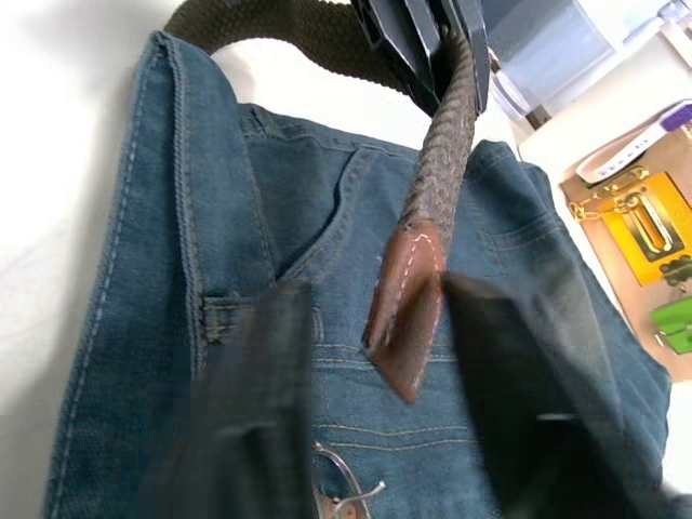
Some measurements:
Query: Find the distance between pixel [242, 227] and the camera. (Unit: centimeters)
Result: 16.4 cm.
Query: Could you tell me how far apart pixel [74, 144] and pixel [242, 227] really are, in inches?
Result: 2.6 in.
